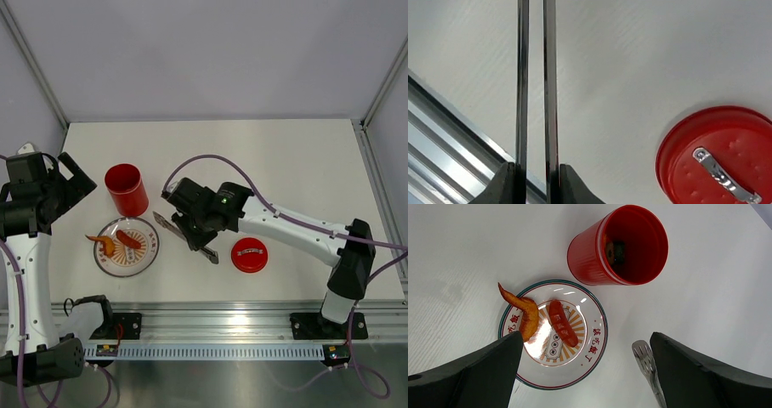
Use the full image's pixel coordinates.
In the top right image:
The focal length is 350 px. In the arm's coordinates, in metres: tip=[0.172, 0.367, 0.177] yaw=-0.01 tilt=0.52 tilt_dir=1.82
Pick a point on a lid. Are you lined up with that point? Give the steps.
Lid: at (724, 165)
Where the gripper would land: (567, 79)
Error right in the image ≈ 0.136 m
Error up in the image ≈ -0.066 m
Image right, in the arm's axes = (cos(yaw), sin(yaw)) = (cos(-0.01), sin(-0.01)) = (1.000, -0.010)
Image up, in the arm's axes = (-sin(yaw), cos(yaw)) = (0.010, 1.000)
Move = error right · image right + error up · image up = 0.136 · (1.000, -0.010) + (-0.066) · (0.010, 1.000) = (0.135, -0.067) m
New position = tip + move = (0.172, 0.367) + (0.135, -0.067) = (0.307, 0.300) m
Length of the move = √(0.135² + (-0.067)²) = 0.151 m
Lined up (within 0.02 m)? 0.151 ≥ 0.02, so no
